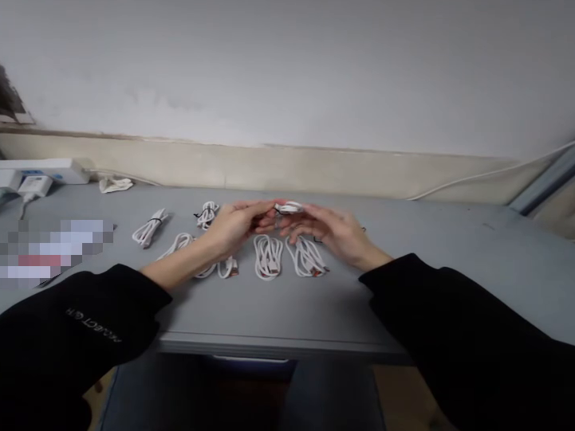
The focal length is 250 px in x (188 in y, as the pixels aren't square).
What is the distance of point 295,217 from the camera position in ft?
1.040

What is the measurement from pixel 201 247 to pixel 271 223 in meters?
0.091

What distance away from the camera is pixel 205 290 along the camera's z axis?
286 millimetres

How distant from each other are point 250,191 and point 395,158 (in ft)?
1.008

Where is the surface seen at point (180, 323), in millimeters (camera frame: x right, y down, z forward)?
(-110, 146, 243)

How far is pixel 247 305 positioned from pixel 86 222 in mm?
290

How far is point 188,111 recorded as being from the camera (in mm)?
436

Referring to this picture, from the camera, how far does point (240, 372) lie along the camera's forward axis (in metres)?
0.451

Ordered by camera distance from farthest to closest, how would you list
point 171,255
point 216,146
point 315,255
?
1. point 216,146
2. point 315,255
3. point 171,255

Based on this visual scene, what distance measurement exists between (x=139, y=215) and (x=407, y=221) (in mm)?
487

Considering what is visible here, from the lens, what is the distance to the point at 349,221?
294mm

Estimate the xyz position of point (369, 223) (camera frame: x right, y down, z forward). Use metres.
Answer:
(0.141, 0.020, 0.472)

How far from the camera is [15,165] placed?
39.8 cm

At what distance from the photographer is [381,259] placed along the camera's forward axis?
0.284 meters

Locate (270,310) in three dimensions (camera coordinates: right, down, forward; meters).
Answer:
(-0.020, 0.137, 0.273)

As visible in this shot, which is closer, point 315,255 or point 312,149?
point 315,255

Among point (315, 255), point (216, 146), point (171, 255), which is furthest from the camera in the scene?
point (216, 146)

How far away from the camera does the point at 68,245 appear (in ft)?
1.023

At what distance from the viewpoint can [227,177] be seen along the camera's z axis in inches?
20.77

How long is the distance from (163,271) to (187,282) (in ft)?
0.212

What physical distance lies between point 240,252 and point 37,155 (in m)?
0.524
